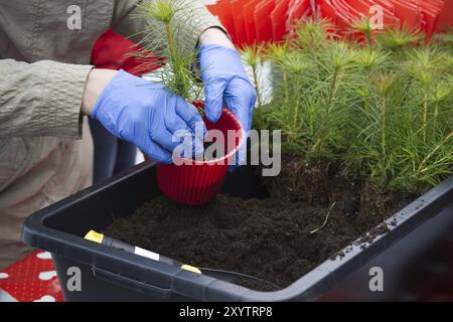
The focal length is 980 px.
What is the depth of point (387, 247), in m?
1.236
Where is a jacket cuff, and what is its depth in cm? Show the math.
Location: (63, 100)
Endpoints: (57, 136), (69, 64)
Size in the image = sqrt((69 - 57)^2 + (136 - 64)^2) = 73 px
Physical size: about 10.1 cm
Distance from the camera = focal length * physical size / size in the image = 980 * 10.1 / 73 = 135.6 cm
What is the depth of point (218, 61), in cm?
149.6
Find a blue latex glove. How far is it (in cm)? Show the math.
Location: (227, 88)
Endpoints: (212, 44), (243, 162)
Size in the image = sqrt((243 - 212)^2 + (162 - 44)^2) = 122 px
Physical size: about 18.2 cm
Distance from the camera = focal length * physical size / size in the image = 980 * 18.2 / 122 = 146.2 cm
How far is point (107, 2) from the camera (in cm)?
161.3
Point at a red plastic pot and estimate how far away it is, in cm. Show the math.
Location: (200, 172)
Endpoints: (173, 199), (239, 121)
Size in the image = sqrt((239 - 173)^2 + (199 - 121)^2) = 102 px
Physical size: about 14.2 cm
Distance from the camera = focal length * physical size / size in the image = 980 * 14.2 / 102 = 136.4 cm
